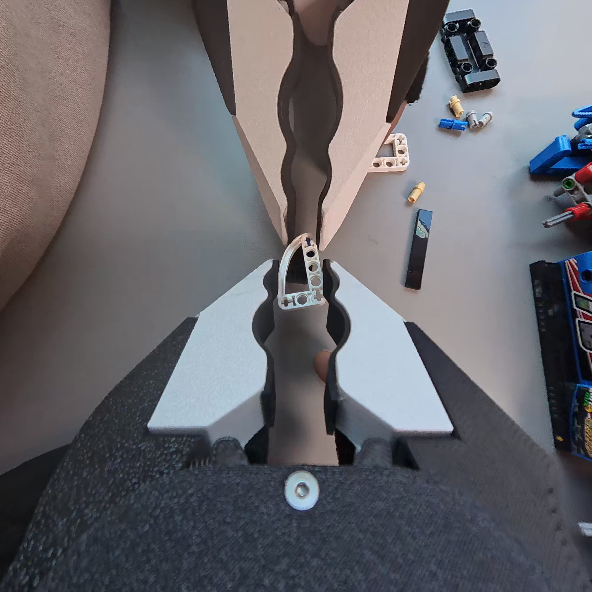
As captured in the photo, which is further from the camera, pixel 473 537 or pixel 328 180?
pixel 328 180

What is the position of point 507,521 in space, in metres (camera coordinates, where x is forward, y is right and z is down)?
(0.049, 0.036, 0.038)

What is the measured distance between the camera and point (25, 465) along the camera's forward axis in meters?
0.14

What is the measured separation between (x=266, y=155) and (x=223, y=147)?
72 millimetres

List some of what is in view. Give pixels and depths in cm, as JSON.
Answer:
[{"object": "thin black bar", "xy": [418, 248], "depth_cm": 16.2}, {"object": "black block", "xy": [470, 50], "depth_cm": 18.4}]

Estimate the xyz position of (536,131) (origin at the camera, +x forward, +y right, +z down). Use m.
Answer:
(0.175, 0.152, -0.104)

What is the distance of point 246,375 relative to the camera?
0.08m

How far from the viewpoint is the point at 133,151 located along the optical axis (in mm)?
183

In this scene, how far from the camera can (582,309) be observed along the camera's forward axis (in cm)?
14.1

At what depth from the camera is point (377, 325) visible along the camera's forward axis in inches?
3.60

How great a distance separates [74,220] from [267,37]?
15.1 centimetres

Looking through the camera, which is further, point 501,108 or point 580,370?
point 501,108

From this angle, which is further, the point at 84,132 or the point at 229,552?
the point at 84,132

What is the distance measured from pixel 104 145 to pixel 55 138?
0.03 metres

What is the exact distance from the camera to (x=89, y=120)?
17.7 centimetres

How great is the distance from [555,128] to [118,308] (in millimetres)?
288

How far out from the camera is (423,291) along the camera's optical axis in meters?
0.16

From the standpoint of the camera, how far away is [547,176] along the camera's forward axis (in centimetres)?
16.9
